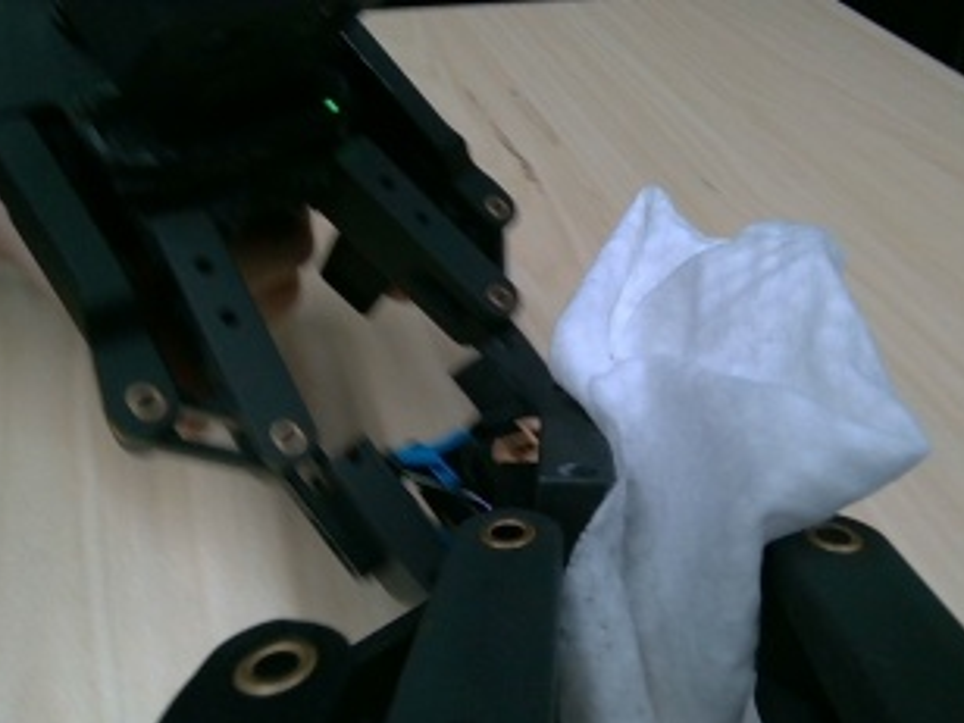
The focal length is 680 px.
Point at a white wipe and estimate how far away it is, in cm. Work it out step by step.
Location: (699, 455)
Endpoints: (735, 239), (749, 705)
Size in pixels = sqrt((749 - 735)**2 + (705 - 239)**2) = 466 px
Real size ~ 5.4 cm
Distance from the camera = focal length * real size / size in pixels = 680 * 5.4 / 466 = 7.9 cm
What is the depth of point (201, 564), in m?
0.173
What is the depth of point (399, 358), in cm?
22.8
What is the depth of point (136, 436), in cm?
10.4
